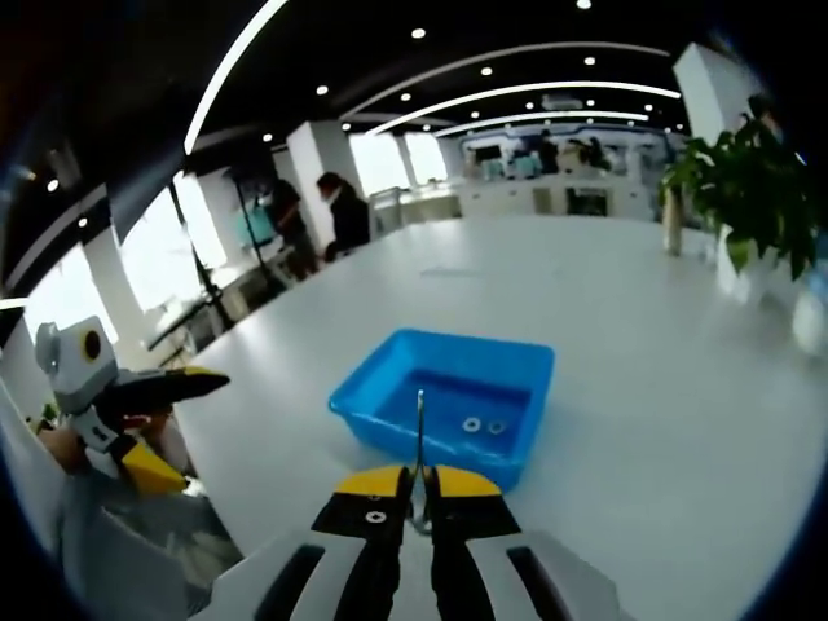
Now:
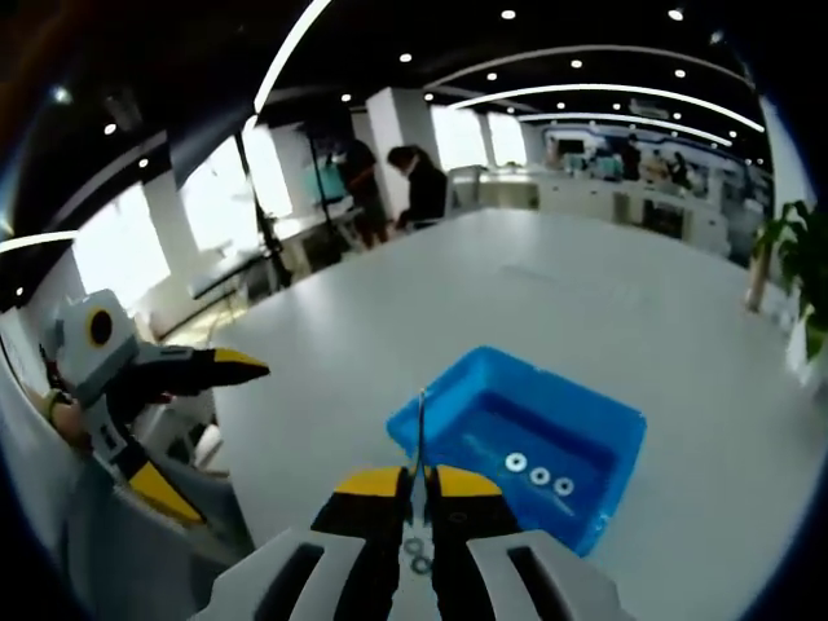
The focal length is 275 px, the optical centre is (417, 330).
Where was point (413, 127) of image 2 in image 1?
[333, 158]
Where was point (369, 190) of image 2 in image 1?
[297, 228]
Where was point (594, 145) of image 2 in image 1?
[511, 148]
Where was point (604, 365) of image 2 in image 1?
[521, 329]
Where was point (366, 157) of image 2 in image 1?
[291, 195]
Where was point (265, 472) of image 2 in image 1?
[238, 480]
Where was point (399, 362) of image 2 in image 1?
[338, 366]
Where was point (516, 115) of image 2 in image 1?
[433, 132]
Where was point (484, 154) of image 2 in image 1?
[405, 175]
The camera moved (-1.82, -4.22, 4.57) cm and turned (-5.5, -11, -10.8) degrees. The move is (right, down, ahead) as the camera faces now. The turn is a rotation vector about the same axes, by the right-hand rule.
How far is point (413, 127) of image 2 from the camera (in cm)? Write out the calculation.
Match in image 1: (333, 158)
Lens distortion: too large to triangulate
Estimated depth ≈ 297.4 cm
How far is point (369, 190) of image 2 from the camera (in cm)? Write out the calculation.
Match in image 1: (297, 228)
Lens distortion: too large to triangulate
Estimated depth ≈ 228.4 cm
